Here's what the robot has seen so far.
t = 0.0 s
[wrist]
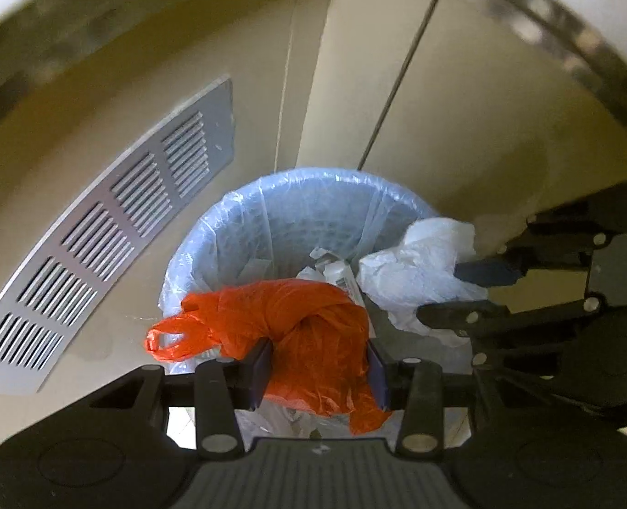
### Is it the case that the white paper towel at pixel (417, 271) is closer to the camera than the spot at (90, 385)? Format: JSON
{"estimate": true}

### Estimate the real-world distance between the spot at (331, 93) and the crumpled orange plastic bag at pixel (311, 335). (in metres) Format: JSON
{"estimate_m": 0.203}

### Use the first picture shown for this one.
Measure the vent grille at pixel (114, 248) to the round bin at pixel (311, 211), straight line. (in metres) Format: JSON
{"estimate_m": 0.169}

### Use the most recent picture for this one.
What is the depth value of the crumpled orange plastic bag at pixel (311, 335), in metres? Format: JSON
{"estimate_m": 0.140}

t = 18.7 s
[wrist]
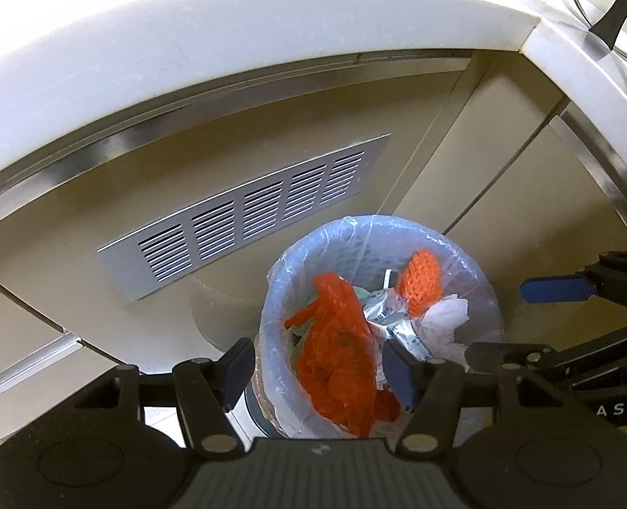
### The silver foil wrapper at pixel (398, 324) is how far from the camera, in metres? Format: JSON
{"estimate_m": 0.326}

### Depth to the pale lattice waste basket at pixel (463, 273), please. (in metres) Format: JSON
{"estimate_m": 0.344}

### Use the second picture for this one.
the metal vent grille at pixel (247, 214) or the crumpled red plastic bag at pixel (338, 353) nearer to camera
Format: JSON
{"estimate": "metal vent grille"}

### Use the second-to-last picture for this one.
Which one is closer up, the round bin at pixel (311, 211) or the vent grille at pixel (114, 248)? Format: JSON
{"estimate": "vent grille"}

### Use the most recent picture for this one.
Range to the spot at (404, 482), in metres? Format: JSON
{"estimate_m": 0.048}

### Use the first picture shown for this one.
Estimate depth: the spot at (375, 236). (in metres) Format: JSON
{"estimate_m": 0.304}

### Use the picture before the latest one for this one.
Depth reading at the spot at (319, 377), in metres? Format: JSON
{"estimate_m": 0.133}

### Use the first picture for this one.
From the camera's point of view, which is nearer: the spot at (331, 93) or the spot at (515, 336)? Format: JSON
{"estimate": "spot at (515, 336)"}

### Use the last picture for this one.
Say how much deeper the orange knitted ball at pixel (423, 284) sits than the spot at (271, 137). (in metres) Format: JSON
{"estimate_m": 0.157}

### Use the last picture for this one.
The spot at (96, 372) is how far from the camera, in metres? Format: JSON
{"estimate_m": 0.296}

